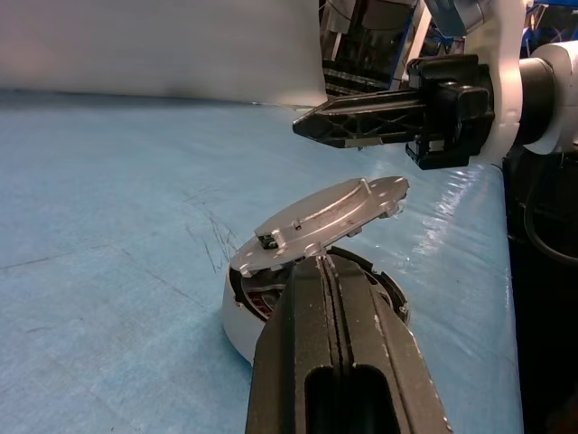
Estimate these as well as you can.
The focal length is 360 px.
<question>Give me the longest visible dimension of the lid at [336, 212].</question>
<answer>8.2 centimeters.</answer>
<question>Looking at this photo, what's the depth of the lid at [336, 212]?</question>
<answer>13.9 centimeters.</answer>
